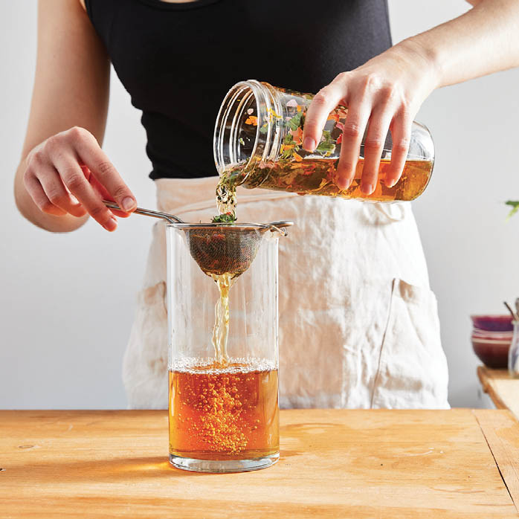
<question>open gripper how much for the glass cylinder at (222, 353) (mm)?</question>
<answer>86 millimeters.</answer>
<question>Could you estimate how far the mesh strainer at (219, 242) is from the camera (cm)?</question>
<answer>85.0 centimeters.</answer>
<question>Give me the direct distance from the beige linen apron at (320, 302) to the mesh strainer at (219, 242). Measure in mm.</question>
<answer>325 millimeters.</answer>
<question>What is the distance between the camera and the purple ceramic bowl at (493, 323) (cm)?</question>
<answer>193.3 centimeters.</answer>
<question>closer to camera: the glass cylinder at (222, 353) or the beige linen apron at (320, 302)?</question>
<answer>The glass cylinder.</answer>
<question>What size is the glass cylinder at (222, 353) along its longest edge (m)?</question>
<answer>0.197 meters.</answer>
